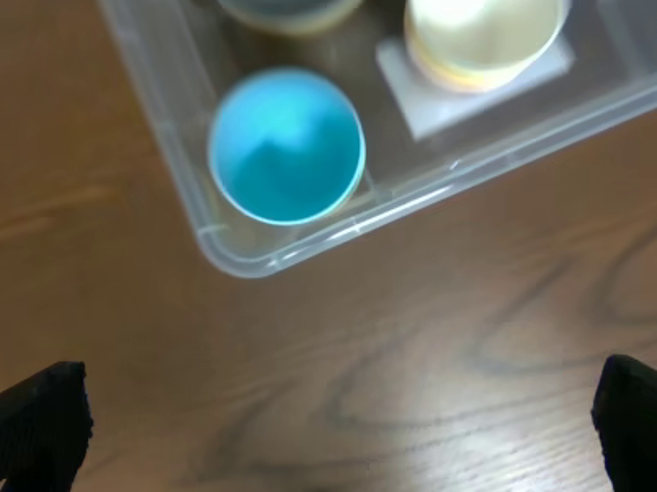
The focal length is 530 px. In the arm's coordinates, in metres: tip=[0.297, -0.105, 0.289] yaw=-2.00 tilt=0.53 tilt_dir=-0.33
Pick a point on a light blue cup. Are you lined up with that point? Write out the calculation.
Light blue cup: pixel (288, 146)
Spot straight below the gripper: (351, 272)
Offset right in the picture ≈ -0.036 m
Offset up in the picture ≈ 0.079 m
Picture right, in the arm's axes = (cos(yaw), sin(yaw)) = (cos(-2.00), sin(-2.00)) = (-0.416, -0.909)
Picture up, in the arm's axes = (-sin(yaw), cos(yaw)) = (0.909, -0.416)
Move = offset right · picture right + offset up · picture up = -0.036 · (-0.416, -0.909) + 0.079 · (0.909, -0.416) = (0.087, 0.000) m
Target = tip + move = (0.297, -0.105) + (0.087, 0.000) = (0.384, -0.105) m
Length of the move = √(0.087² + 0.000²) = 0.087 m
Lined up (within 0.02 m)? 0.087 ≥ 0.02, so no
